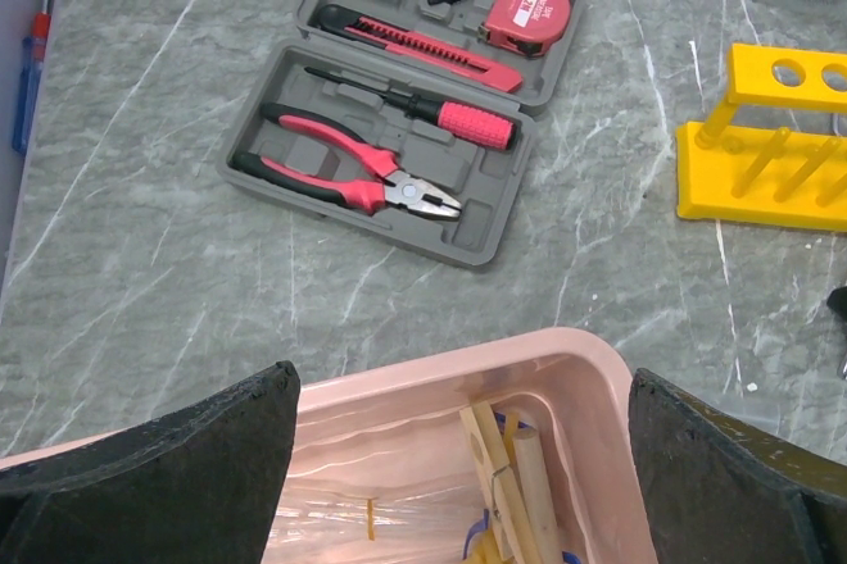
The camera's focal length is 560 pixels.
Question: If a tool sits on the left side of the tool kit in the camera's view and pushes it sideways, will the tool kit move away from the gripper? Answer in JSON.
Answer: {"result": "no"}

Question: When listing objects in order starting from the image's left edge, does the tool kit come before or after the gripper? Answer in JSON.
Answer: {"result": "before"}

